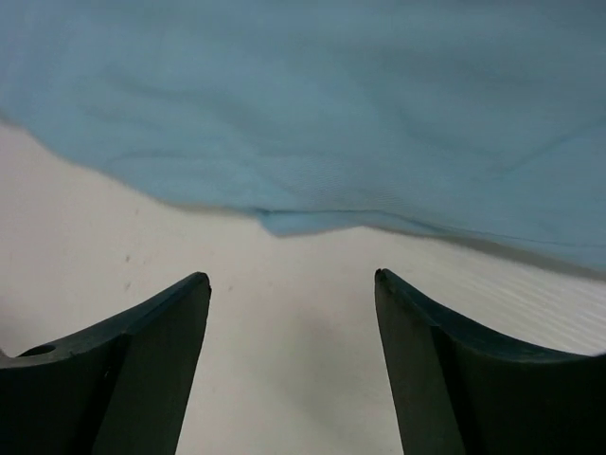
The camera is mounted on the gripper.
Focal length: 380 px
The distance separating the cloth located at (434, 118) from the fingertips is fifteen centimetres.
